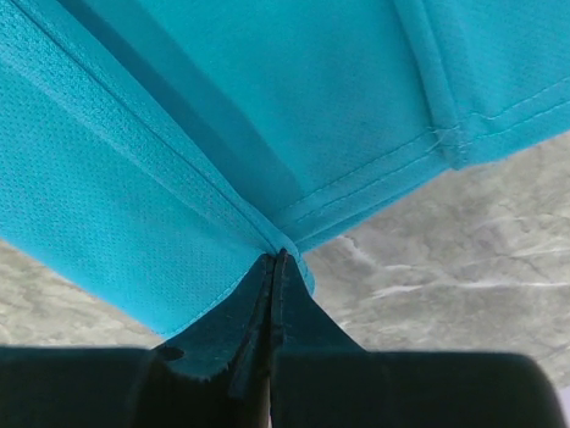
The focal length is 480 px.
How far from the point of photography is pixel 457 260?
0.651 feet

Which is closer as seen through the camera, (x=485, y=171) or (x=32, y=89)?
(x=32, y=89)

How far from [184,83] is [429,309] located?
15.5 centimetres

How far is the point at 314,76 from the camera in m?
0.13

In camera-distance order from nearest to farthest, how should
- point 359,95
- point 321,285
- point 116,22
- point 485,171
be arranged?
point 116,22, point 359,95, point 485,171, point 321,285

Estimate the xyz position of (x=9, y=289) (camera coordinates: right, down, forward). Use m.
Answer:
(-0.101, 0.028, 0.177)

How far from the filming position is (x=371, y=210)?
162 mm

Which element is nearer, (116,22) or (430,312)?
(116,22)

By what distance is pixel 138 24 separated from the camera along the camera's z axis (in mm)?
115

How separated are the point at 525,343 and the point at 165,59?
0.784ft

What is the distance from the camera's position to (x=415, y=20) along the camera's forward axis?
12.0 centimetres

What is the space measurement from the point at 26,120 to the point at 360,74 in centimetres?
9.0

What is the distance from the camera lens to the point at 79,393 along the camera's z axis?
33 millimetres

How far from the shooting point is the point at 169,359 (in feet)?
0.23

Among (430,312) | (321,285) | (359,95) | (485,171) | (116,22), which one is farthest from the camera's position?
(430,312)

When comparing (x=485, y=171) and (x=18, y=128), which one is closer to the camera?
(x=18, y=128)

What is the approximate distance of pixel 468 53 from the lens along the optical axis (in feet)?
0.41

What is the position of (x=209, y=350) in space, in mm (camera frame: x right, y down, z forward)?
(-12, 22, 77)

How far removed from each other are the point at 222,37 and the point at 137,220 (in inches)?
2.45

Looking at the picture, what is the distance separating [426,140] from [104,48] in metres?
0.10

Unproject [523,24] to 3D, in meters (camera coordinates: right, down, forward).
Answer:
(0.063, -0.050, 0.123)

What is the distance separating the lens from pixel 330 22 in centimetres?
12.1

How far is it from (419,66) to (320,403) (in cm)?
11.7
